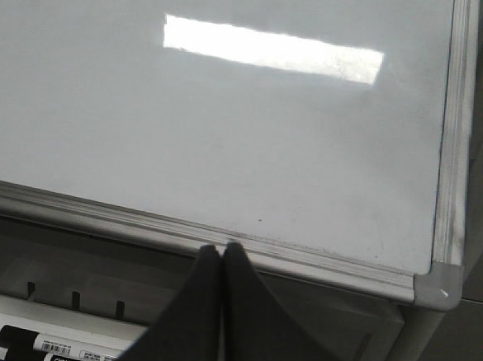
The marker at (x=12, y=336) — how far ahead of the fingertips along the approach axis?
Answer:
I'd say 18.5 centimetres.
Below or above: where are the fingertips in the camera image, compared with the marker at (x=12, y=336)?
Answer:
The fingertips appear above the marker at (x=12, y=336) in the camera image.
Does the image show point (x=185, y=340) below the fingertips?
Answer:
Yes.
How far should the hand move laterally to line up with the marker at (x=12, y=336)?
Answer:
About 18.1 centimetres to the left, I think.
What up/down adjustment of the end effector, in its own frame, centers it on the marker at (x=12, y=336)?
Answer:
The gripper should go 19.5 centimetres down.
